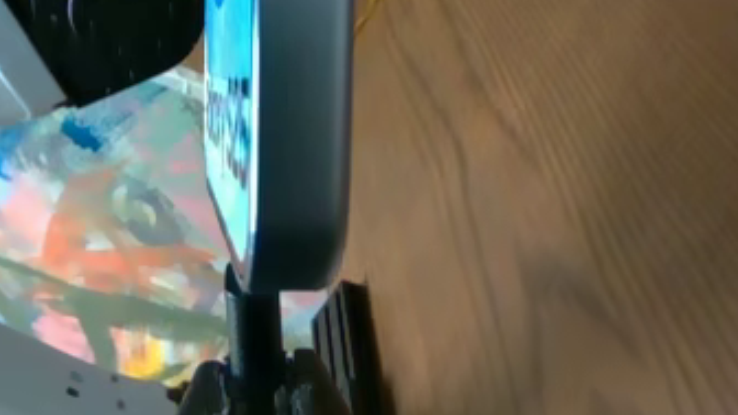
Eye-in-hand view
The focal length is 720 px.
What is the depth value of the surface at (734, 286), in cm? Format: JSON

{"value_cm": 33.1}

Give me the depth of the surface at (440, 233). I need it in cm. Format: JSON

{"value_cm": 55.2}

What depth would a depth sensor at the camera report for the phone at pixel (293, 20), in cm? Format: JSON

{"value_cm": 4.9}

What is the distance between the camera and the surface at (679, 216), in cm? Format: JSON

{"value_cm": 36.6}

